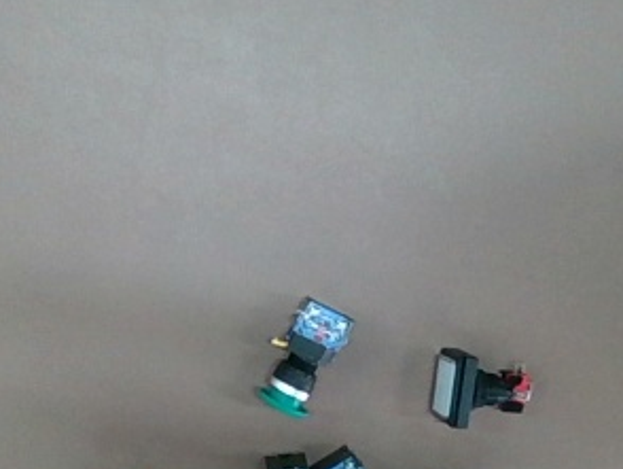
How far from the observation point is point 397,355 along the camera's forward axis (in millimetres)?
593

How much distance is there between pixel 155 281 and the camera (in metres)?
0.571

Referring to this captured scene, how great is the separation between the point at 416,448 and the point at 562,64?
11.33 inches

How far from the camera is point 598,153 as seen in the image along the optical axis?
0.597 metres

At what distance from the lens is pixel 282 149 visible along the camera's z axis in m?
0.574

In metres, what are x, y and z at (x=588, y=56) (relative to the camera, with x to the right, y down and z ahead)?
(0.187, -0.121, 0.591)

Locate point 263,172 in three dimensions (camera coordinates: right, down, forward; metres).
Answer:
(-0.034, -0.042, 0.574)

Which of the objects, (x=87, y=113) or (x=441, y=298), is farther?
(x=441, y=298)

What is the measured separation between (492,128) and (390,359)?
0.176 metres

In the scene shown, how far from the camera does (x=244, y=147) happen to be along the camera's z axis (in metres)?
0.571

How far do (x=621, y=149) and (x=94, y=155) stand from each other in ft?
1.202

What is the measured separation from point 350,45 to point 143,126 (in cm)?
15.2

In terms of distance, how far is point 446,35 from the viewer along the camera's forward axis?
580 millimetres

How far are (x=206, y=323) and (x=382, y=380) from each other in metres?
0.133

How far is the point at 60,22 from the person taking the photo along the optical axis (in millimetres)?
552

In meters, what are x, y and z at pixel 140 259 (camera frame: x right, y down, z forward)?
(-0.121, 0.018, 0.569)

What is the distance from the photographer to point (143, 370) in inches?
22.63

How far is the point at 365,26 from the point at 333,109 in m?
0.059

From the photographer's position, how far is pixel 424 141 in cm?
58.4
